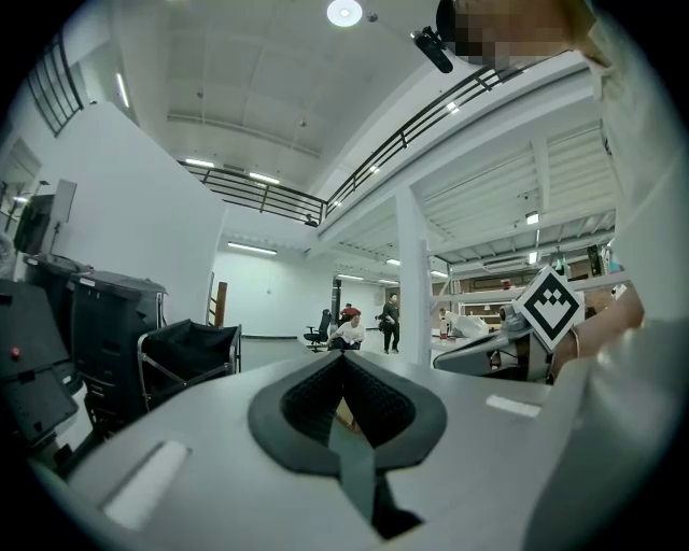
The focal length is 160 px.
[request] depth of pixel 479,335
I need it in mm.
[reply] 1133 millimetres
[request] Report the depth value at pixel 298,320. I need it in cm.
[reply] 443.2 centimetres
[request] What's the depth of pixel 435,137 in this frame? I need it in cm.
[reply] 130.7 centimetres
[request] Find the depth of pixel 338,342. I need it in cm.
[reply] 331.1 centimetres
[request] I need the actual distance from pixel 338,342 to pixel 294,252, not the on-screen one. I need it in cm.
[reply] 283.1 centimetres
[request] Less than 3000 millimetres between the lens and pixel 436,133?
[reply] yes
